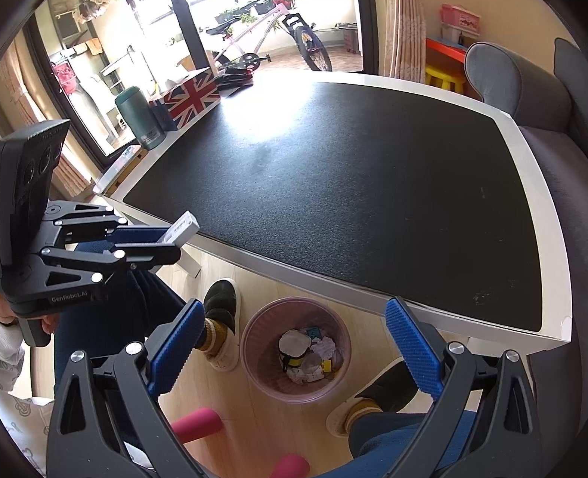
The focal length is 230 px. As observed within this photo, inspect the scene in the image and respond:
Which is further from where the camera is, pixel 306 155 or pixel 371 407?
pixel 371 407

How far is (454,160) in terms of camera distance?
251 millimetres

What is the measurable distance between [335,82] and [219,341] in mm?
686

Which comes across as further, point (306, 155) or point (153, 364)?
point (306, 155)

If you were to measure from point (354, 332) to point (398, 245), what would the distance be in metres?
0.457

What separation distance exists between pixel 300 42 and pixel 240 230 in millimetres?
1646

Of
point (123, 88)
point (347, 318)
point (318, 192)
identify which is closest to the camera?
point (318, 192)

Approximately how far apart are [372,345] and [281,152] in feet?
1.733

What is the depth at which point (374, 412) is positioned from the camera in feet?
1.029

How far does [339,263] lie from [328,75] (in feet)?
1.686

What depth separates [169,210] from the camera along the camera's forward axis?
28.8cm

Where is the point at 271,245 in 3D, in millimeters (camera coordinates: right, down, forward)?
(-22, 6, 228)

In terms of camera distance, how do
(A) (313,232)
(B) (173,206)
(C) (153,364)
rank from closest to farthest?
1. (C) (153,364)
2. (A) (313,232)
3. (B) (173,206)

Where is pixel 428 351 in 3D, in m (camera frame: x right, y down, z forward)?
(0.051, 0.042, 0.068)

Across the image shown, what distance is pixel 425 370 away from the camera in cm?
6.6

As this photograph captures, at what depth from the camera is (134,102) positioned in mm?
327

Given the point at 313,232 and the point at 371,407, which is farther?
the point at 371,407

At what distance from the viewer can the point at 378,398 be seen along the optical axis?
39.8 centimetres

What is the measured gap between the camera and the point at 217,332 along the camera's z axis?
51.5cm

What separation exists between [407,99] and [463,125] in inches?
4.97

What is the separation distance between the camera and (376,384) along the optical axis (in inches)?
17.48

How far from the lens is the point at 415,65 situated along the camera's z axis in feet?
2.952

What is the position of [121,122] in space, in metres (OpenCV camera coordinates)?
(-2.080, -1.413, 1.923)
